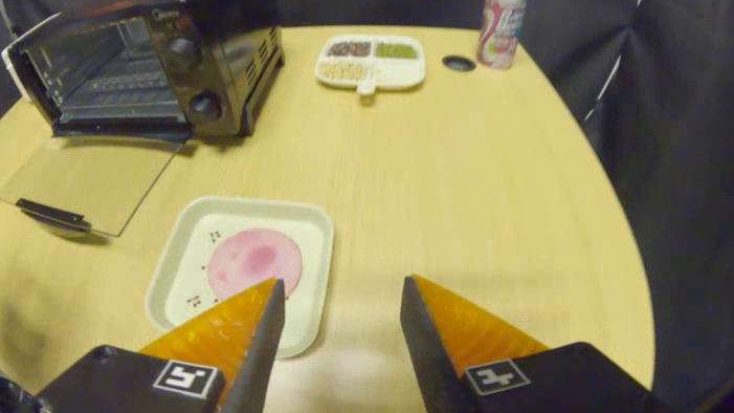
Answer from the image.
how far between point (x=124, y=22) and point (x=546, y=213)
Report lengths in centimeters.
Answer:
46.3 cm
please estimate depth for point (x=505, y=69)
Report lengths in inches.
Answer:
17.5 in
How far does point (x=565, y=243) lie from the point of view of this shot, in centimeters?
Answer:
27.2 cm
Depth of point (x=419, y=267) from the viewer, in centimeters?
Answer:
26.7 cm
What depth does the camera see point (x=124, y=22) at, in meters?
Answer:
0.206 m
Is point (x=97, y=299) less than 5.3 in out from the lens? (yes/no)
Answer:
No
